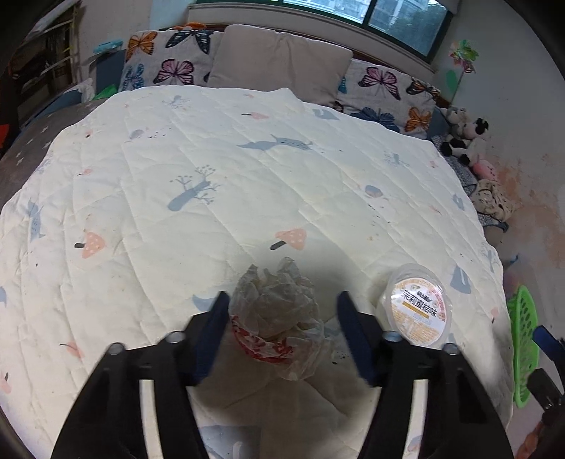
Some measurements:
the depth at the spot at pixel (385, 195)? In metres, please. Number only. 0.237
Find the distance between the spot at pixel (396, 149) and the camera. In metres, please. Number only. 0.329
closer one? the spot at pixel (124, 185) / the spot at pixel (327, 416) spot at pixel (327, 416)
